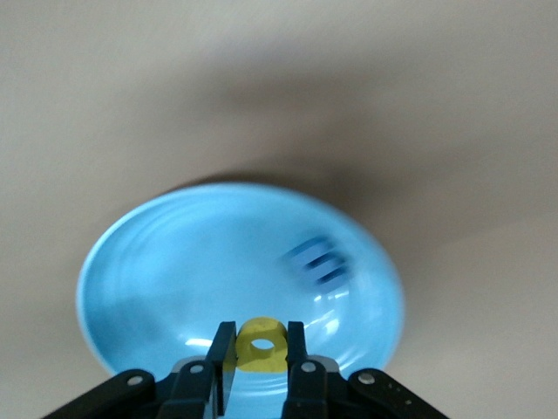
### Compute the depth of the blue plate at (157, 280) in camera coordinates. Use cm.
21.4 centimetres

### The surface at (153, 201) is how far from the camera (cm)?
16.8 centimetres

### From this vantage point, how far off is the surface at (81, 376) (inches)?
10.4 inches

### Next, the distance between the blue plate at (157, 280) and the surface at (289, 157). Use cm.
11.4 centimetres

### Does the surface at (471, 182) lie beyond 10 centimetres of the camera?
Yes

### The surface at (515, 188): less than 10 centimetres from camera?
No

